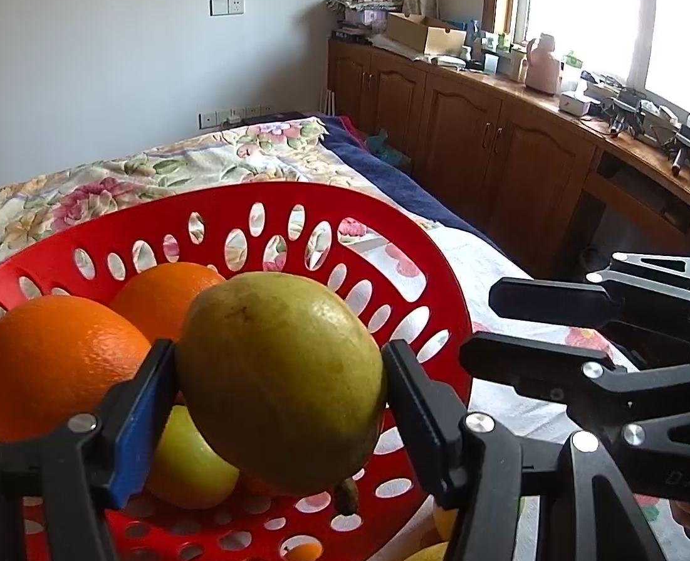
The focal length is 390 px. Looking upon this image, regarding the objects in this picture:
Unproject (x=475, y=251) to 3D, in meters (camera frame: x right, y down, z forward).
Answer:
(0.131, -0.026, 0.366)

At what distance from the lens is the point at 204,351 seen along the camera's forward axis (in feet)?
0.299

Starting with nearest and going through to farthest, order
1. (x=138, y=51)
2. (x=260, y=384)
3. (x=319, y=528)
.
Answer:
(x=260, y=384) < (x=319, y=528) < (x=138, y=51)

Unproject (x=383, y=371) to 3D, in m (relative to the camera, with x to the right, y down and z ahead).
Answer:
(0.011, 0.026, 0.107)

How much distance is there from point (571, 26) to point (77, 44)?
223.8cm

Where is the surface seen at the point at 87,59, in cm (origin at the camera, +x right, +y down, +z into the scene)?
(-113.5, -99.6, 123.5)

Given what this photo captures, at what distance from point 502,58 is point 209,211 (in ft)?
5.485

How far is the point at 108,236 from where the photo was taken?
207 millimetres

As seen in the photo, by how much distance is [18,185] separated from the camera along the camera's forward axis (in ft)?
2.710

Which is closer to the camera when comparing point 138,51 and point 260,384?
point 260,384

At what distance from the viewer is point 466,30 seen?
1.434 metres

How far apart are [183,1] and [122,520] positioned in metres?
1.937

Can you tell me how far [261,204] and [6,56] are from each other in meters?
1.835

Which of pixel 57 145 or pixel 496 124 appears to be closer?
pixel 496 124

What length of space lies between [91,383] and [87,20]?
185.7 centimetres

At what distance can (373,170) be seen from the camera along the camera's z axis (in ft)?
3.593

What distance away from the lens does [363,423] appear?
9.5 centimetres

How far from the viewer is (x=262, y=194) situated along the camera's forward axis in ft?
0.773

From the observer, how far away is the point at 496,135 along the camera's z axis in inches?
49.71

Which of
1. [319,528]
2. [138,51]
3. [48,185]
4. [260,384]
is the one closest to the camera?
[260,384]

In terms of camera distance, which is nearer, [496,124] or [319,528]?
[319,528]

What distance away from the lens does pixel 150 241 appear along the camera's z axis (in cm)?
22.5

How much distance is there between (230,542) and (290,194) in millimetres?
196
